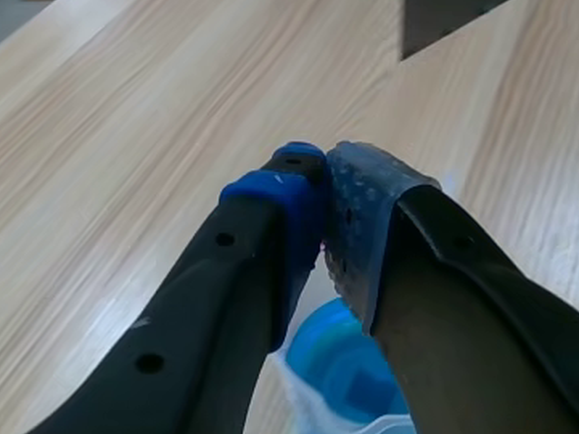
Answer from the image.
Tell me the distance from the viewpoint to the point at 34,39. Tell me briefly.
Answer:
The distance from the camera to the point at 34,39 is 20.8 in.
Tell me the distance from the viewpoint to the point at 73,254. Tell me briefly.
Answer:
The distance from the camera to the point at 73,254 is 14.4 in.
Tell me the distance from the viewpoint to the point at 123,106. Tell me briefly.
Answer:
The distance from the camera to the point at 123,106 is 18.1 in.
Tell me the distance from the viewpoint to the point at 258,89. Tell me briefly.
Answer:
The distance from the camera to the point at 258,89 is 18.3 in.
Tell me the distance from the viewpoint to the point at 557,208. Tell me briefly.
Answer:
The distance from the camera to the point at 557,208 is 14.7 in.
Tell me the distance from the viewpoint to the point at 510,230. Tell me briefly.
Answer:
The distance from the camera to the point at 510,230 is 14.3 in.
